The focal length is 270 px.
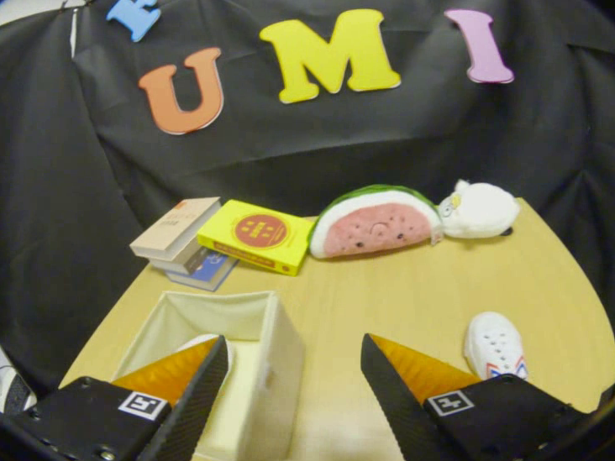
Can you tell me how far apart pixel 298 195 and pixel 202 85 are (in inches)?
21.40

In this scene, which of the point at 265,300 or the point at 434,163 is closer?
the point at 265,300

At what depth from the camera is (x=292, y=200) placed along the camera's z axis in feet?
2.960

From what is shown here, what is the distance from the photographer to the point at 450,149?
0.731 m

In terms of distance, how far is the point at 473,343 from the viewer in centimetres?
31.6

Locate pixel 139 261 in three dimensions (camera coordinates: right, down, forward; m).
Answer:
(-0.720, 0.160, 1.002)

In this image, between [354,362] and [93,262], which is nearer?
[354,362]

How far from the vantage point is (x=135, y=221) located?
98.9 cm

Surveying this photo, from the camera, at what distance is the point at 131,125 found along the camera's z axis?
791mm

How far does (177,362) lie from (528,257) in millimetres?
640

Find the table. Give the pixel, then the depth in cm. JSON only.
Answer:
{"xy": [393, 292], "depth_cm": 48.9}

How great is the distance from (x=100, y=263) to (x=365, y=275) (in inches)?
38.73

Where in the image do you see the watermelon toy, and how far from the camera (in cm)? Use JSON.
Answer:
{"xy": [372, 223], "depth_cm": 55.7}

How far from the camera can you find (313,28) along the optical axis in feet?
1.874

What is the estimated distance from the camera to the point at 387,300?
0.476 m

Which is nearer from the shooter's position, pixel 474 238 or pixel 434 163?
pixel 474 238

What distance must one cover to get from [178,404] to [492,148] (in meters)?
0.980

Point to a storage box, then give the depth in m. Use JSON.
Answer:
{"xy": [260, 384], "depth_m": 0.231}

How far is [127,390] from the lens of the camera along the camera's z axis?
67 millimetres

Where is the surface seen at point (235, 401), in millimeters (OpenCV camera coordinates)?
(-107, 303, 323)
